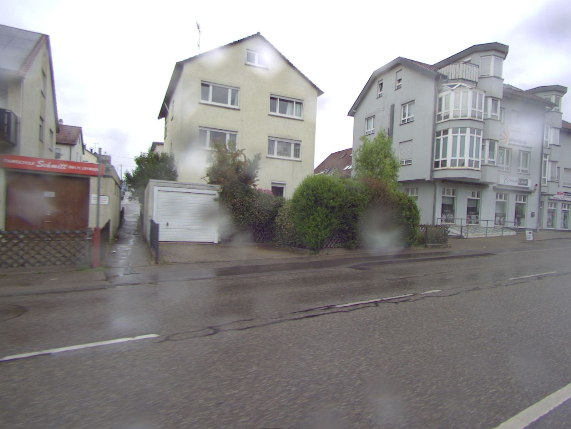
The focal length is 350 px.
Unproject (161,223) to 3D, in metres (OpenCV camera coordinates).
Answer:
(-4.98, 0.33, 13.91)

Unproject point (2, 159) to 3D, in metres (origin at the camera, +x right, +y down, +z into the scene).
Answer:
(-9.22, -1.71, 11.19)

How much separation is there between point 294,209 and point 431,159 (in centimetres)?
1468

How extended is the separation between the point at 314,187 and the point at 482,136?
17715 mm

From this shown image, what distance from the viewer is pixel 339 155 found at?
62.5m

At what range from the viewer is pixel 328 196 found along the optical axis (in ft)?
41.1

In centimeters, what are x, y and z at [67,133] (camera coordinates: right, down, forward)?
(-2969, -1058, 4709)

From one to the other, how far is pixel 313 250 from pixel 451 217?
16369 millimetres

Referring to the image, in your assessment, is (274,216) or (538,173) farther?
(538,173)

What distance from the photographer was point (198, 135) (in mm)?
21471

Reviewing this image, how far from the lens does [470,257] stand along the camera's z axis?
13.2 metres

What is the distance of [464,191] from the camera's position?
25383 millimetres

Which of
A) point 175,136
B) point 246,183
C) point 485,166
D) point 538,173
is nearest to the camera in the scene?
point 246,183

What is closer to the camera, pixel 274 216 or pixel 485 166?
pixel 274 216

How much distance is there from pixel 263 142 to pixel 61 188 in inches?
511

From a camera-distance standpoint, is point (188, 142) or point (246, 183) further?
point (188, 142)

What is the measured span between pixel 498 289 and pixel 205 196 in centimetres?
1078

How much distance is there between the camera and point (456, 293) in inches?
280

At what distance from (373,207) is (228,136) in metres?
8.49

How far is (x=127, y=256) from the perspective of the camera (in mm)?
9826

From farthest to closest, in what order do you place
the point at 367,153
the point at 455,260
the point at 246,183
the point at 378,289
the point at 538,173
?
the point at 538,173, the point at 367,153, the point at 246,183, the point at 378,289, the point at 455,260

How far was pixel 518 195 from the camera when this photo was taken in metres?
27.9

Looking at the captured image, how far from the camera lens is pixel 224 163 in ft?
49.5
